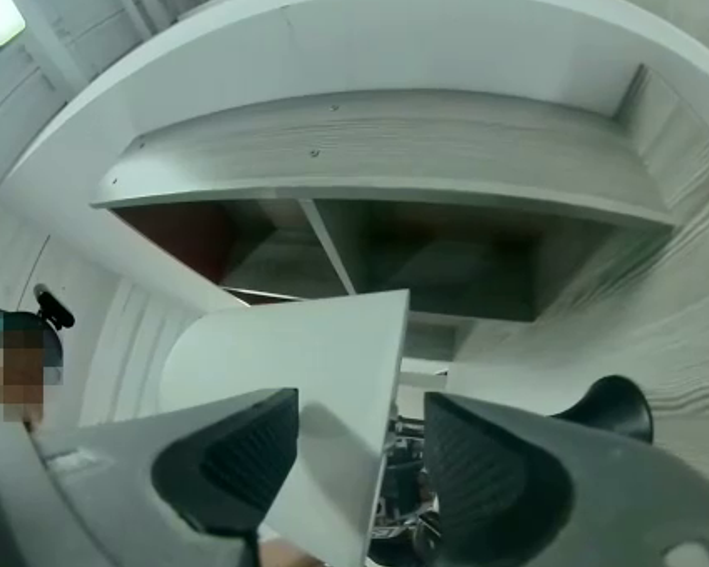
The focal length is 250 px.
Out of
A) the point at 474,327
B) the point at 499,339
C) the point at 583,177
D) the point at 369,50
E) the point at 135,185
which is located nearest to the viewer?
the point at 583,177

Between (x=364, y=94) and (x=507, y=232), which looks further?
(x=507, y=232)

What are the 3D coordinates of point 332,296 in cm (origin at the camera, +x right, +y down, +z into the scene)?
(-3.4, 2.0, 39.6)

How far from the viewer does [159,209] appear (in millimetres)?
295

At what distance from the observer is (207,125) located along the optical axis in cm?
22.0

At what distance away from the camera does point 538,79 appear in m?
0.14

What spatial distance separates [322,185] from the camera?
15.2 centimetres

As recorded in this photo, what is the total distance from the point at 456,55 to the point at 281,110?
0.534 feet

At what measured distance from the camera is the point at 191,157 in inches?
7.83

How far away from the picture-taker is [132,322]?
5.763ft

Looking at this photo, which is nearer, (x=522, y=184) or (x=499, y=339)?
(x=522, y=184)

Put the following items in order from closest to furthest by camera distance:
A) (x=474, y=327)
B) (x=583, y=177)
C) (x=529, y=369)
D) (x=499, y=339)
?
(x=583, y=177), (x=529, y=369), (x=499, y=339), (x=474, y=327)

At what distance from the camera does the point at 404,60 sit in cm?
16.4

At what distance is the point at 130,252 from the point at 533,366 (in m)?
1.29

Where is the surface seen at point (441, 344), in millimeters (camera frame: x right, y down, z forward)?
(329, 235, 923)

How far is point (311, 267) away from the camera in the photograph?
42.2 cm

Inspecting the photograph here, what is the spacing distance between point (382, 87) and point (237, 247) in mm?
389

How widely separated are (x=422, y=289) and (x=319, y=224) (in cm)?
23.2

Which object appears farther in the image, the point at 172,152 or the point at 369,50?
the point at 172,152

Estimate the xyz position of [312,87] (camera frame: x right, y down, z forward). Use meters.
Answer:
(-0.041, -0.186, 0.199)

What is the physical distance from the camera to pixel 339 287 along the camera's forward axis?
1.311ft

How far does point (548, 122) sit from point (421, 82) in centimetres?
11.3

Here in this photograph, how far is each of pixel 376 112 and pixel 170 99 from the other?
252 mm
